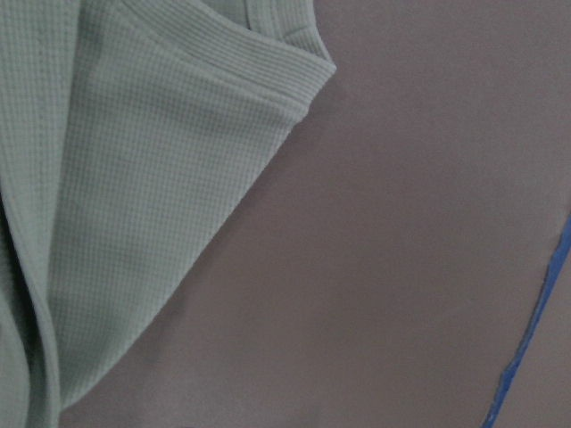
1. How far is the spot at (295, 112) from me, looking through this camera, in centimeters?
around 16.6 cm
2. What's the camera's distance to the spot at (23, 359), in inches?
around 5.7 in
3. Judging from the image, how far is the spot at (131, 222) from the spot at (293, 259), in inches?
around 2.7 in
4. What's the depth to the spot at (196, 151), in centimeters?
around 16.1 cm
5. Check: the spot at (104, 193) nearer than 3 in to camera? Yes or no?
no
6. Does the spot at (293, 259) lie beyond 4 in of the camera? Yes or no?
yes
